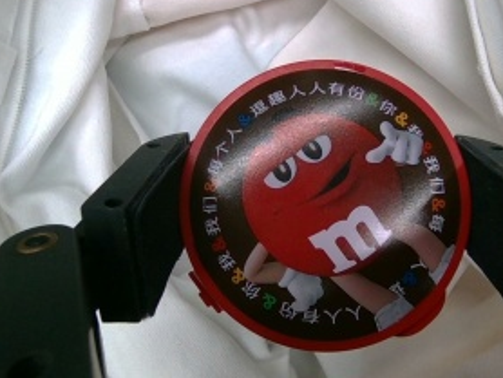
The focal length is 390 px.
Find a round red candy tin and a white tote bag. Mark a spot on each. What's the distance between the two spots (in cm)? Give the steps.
Round red candy tin: pixel (324, 201), depth ≈ 7.3 cm
White tote bag: pixel (87, 42), depth ≈ 17.3 cm
Offset across the image ≈ 11.5 cm
Depth offset = 17.3 - 7.3 = 10.0 cm
Total distance = √(offset across the image² + depth offset²) = √(11.5² + 10.0²) = 15.2 cm
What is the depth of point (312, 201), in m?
0.07
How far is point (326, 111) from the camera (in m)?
0.07
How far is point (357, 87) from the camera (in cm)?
7.6
